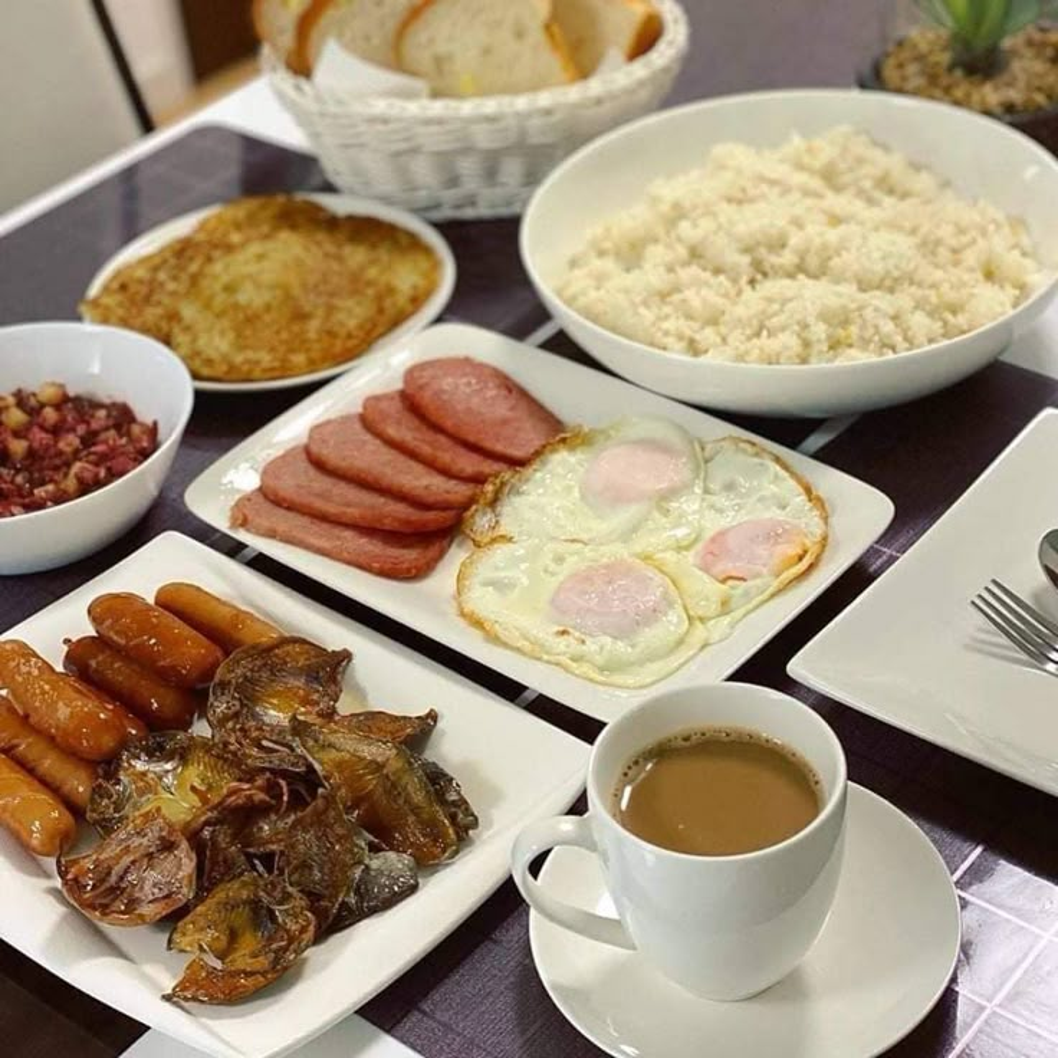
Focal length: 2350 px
Operator: Find the depth of the white oval plate at 341,209. In centimetres, please.
Robot: 126.7
Operator: Now determine: the fried potato pancake or the white coffee cup, which is farther from the camera?
Robot: fried potato pancake
Operator: Let me know whether the rectangular white plate at 571,404 is farther from the camera than 45 centimeters.
Robot: Yes
Operator: Guess how far the surface at 295,180 is from the lens. In centimetres, please.
Robot: 134.5
Operator: Between the white coffee cup at 705,893 and the surface at 519,483, how far is it (centimetres)?
Robot: 29.2
